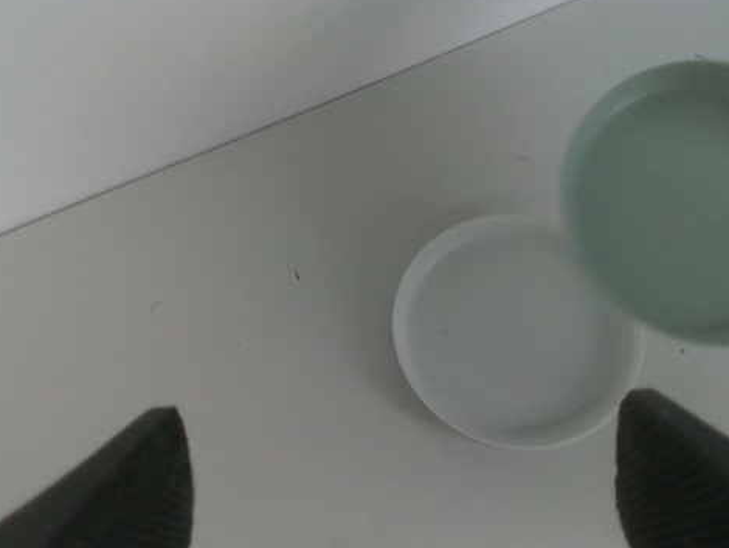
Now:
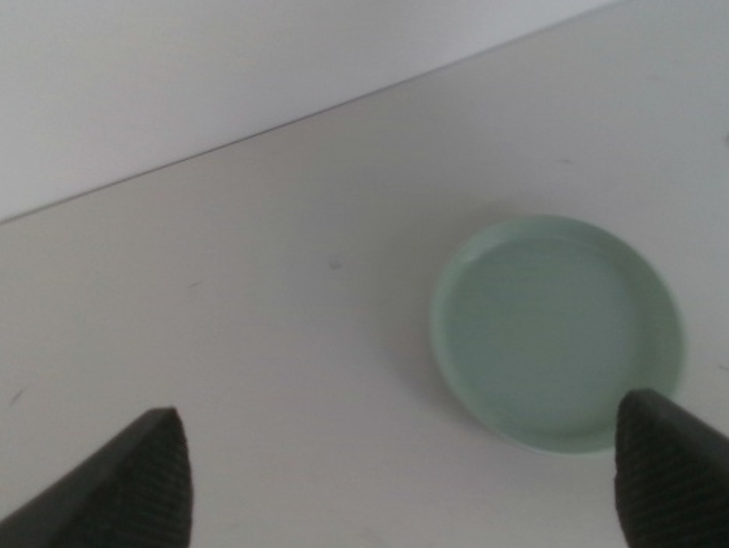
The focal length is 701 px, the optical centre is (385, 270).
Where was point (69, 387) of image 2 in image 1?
[31, 407]
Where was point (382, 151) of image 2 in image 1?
[341, 158]
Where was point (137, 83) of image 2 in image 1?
[89, 98]
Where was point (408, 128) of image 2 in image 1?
[366, 134]
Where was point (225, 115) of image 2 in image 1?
[181, 128]
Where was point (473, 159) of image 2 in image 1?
[431, 162]
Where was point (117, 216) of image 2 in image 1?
[75, 233]
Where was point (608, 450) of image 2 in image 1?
[571, 442]
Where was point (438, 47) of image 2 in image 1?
[391, 53]
